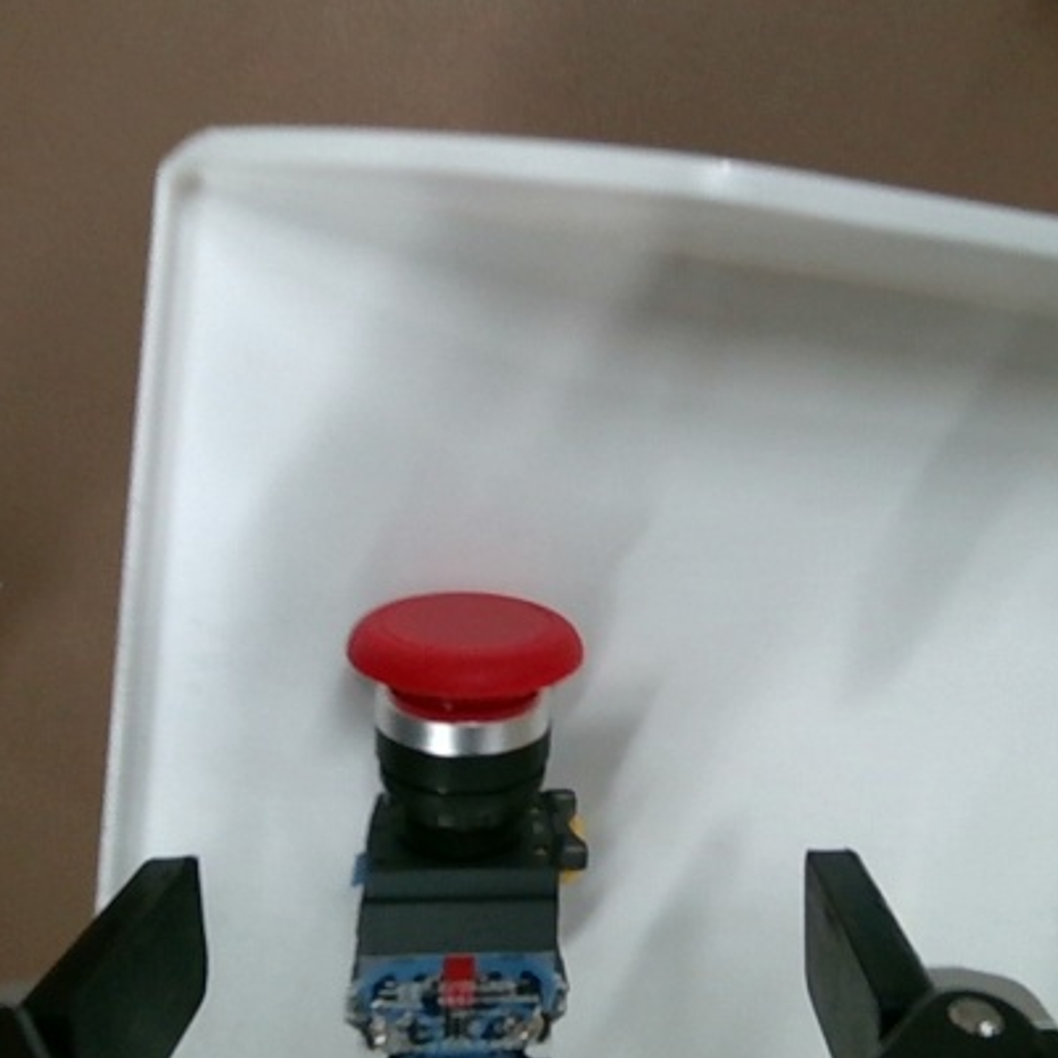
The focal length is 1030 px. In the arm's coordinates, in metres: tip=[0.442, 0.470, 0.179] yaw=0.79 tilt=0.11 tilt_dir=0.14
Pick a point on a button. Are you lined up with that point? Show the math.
Button: pixel (468, 787)
Where the gripper would land: (503, 871)
Offset right in the image ≈ -0.005 m
Offset up in the image ≈ 0.013 m
Image right, in the arm's axes = (cos(yaw), sin(yaw)) = (cos(0.79), sin(0.79)) = (0.704, 0.710)
Image up, in the arm's axes = (-sin(yaw), cos(yaw)) = (-0.710, 0.704)
Move = offset right · image right + offset up · image up = -0.005 · (0.704, 0.710) + 0.013 · (-0.710, 0.704) = (-0.013, 0.006) m
Goal = tip + move = (0.442, 0.470) + (-0.013, 0.006) = (0.429, 0.476) m
Distance to move = √((-0.013)² + 0.006²) = 0.014 m
Lined up (within 0.02 m)? 0.014 < 0.02, so yes
